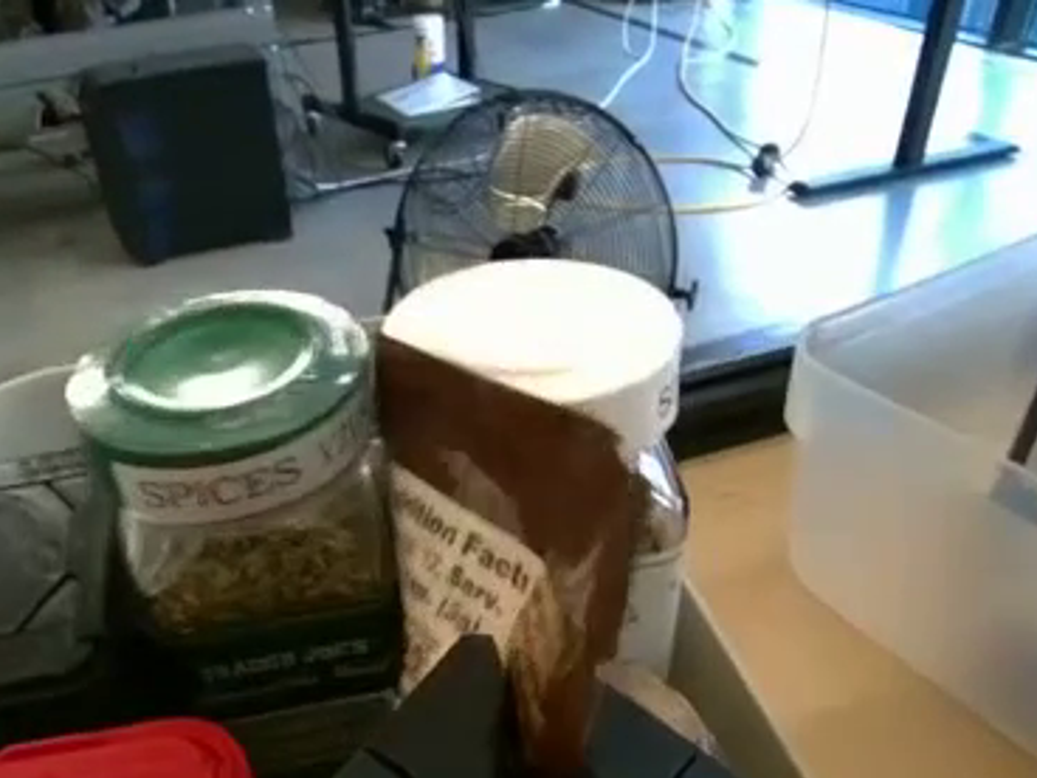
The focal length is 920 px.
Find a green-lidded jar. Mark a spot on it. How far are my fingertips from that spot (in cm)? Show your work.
Where the fingertips would meet: at (496, 676), depth ≈ 11.0 cm
Green-lidded jar: at (218, 407), depth ≈ 12.5 cm
Ahead = object depth - fingertip depth = 12.5 - 11.0 = 1.5 cm
Right of the fingertips ≈ -3.6 cm
Down from the fingertips ≈ -3.4 cm
Straight-line distance = √(ahead² + right² + down²) = √(1.5² + (-3.6)² + (-3.4)²) = 5.2 cm
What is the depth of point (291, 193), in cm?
276.3
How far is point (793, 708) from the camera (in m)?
0.213
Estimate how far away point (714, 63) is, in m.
3.539
